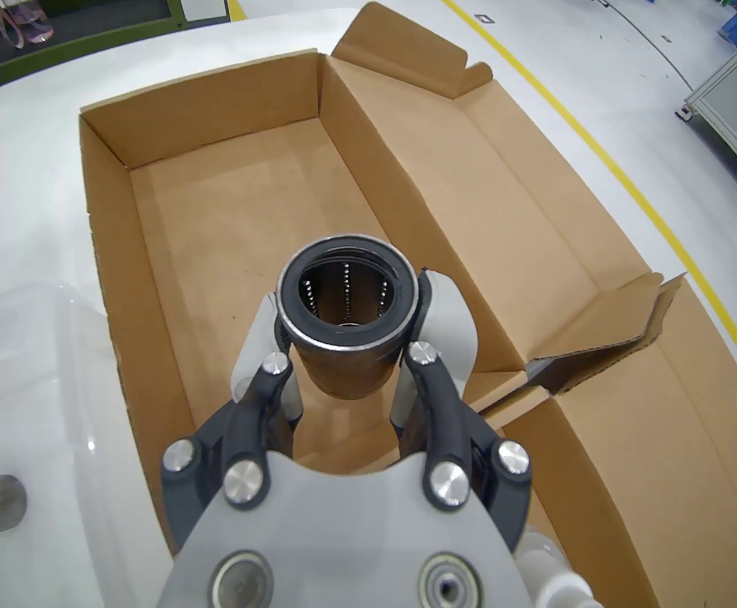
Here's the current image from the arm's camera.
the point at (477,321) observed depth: 0.187 meters
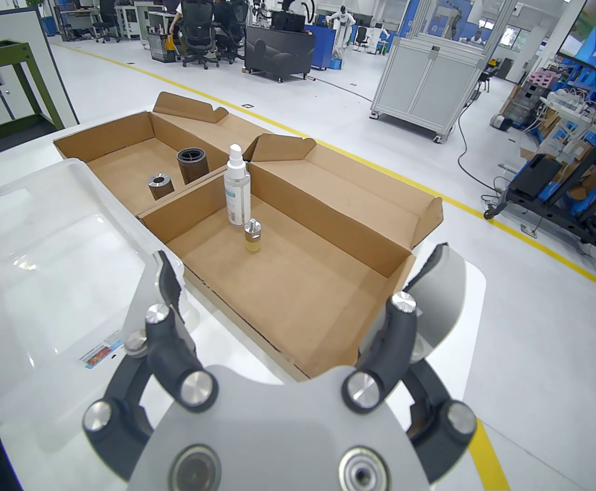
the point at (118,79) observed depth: 2.694 meters
